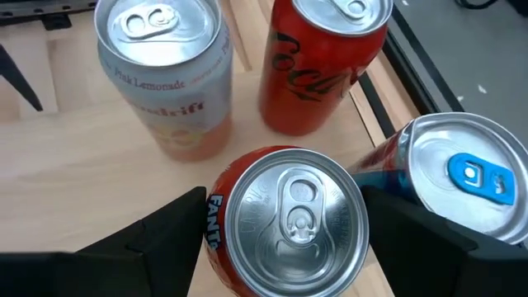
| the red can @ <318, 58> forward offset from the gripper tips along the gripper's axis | 50 mm |
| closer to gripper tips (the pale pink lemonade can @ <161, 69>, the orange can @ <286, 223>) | the orange can |
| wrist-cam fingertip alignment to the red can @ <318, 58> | 18 mm right / 52 mm up |
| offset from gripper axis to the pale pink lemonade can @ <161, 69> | 54 mm left / 48 mm up |
